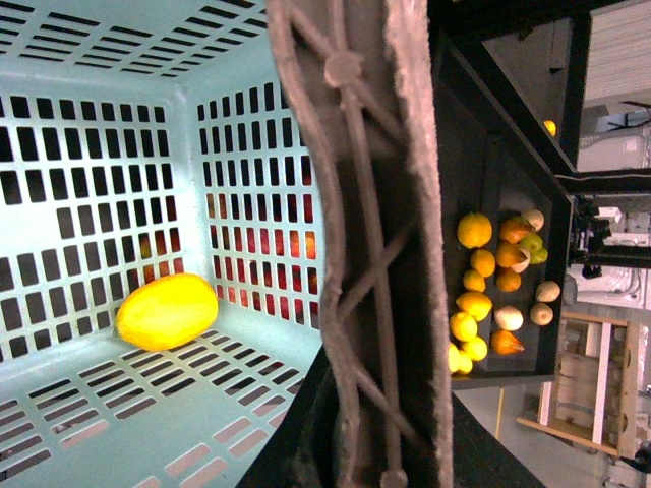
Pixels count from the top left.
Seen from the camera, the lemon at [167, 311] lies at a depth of 31.3cm.
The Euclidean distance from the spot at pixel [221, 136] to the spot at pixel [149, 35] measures 9.2cm.
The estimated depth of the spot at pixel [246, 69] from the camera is 27.6cm.
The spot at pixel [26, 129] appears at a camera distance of 25.5cm.
